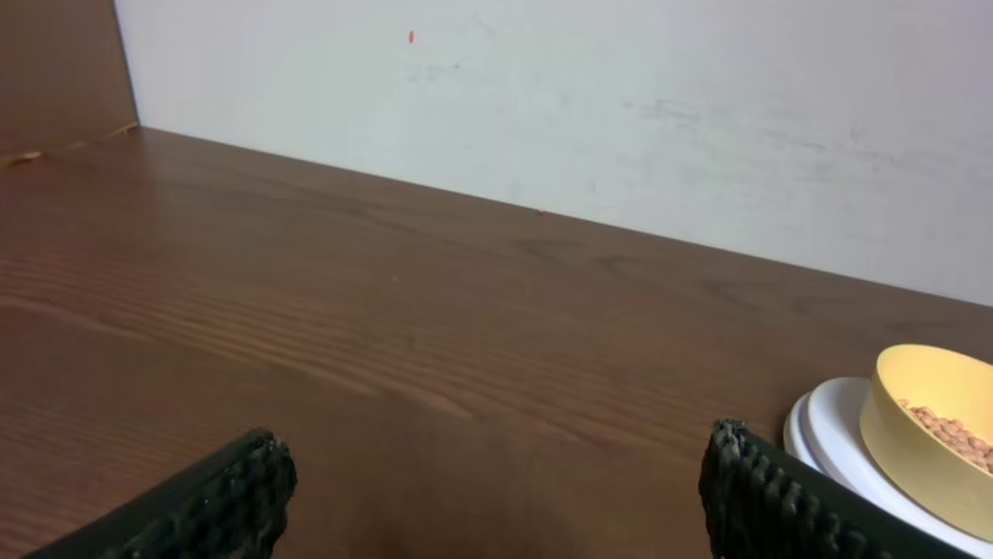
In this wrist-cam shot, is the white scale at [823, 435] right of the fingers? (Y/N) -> Y
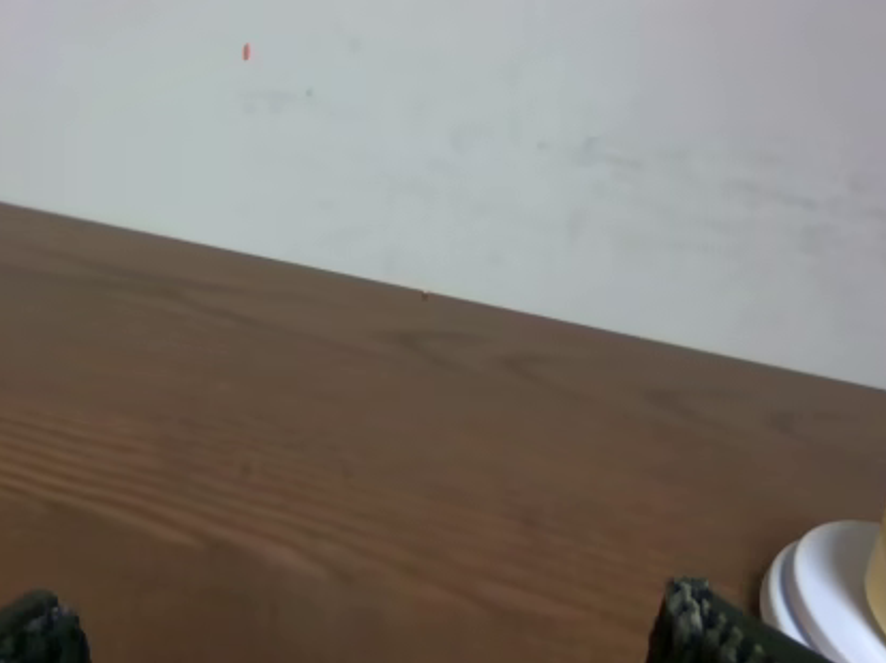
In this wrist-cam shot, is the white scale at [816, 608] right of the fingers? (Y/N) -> Y
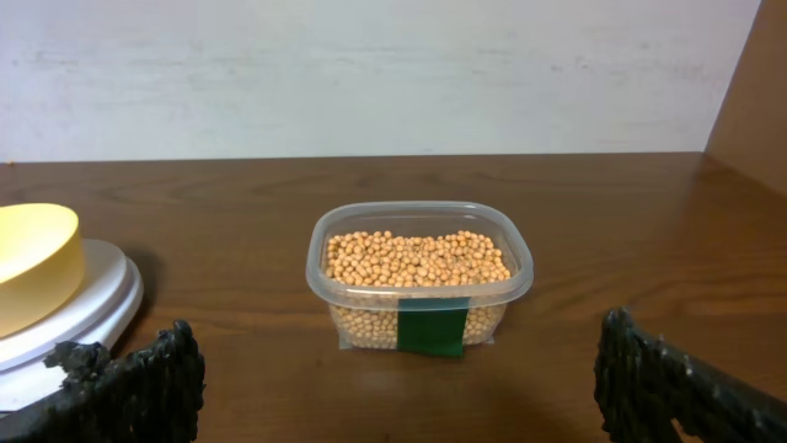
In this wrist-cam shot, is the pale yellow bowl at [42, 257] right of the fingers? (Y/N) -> N
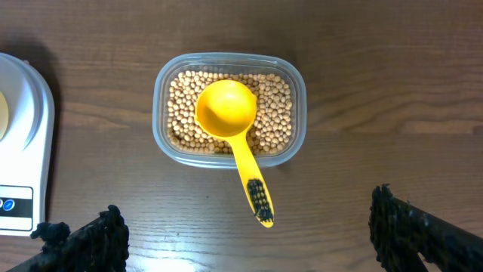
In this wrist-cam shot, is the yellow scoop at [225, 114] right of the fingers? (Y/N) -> N
